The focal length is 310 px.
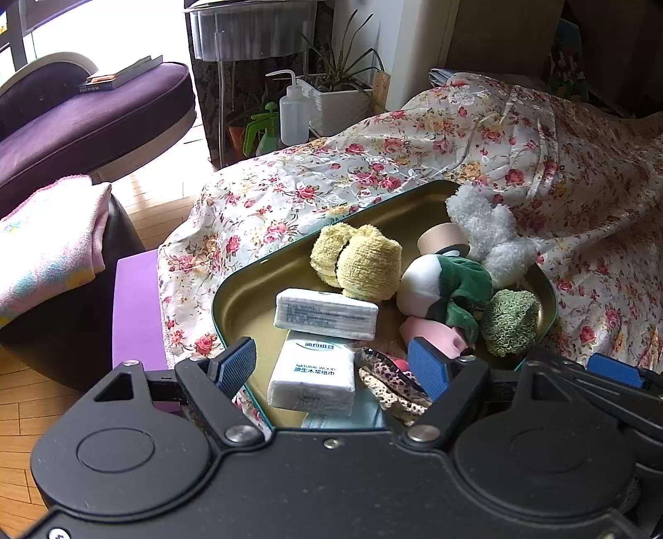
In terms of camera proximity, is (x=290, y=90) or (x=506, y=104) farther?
(x=290, y=90)

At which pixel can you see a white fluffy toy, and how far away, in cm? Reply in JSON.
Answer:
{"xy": [485, 228], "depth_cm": 28.9}

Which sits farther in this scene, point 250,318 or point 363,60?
point 363,60

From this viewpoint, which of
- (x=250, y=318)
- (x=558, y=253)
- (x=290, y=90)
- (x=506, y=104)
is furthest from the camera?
(x=290, y=90)

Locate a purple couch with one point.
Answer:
(83, 120)

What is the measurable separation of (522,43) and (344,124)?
45.2 cm

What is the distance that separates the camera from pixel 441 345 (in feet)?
0.733

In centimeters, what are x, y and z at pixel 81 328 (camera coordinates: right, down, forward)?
(-39.9, 9.3, 35.7)

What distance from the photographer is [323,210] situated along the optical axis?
34.3 centimetres

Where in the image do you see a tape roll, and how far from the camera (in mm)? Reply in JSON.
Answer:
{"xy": [441, 239], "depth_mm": 275}

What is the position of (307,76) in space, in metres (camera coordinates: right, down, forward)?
(-0.060, -0.433, 0.592)

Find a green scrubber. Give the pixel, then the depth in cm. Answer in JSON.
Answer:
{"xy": [512, 321], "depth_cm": 22.8}

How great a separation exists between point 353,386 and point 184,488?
5.83 inches

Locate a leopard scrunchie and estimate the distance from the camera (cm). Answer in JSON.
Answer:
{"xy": [394, 384], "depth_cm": 19.0}

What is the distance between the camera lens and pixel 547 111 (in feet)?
1.155

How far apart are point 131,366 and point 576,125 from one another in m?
0.643

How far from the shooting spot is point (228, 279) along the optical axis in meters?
0.252

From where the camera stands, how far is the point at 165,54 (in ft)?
2.370

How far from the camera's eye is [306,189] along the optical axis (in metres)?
0.367

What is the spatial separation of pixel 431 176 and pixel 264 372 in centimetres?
32.1

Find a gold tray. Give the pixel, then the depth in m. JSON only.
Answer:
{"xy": [249, 299], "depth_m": 0.274}

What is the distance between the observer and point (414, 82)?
45.1cm

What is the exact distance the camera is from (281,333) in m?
0.263
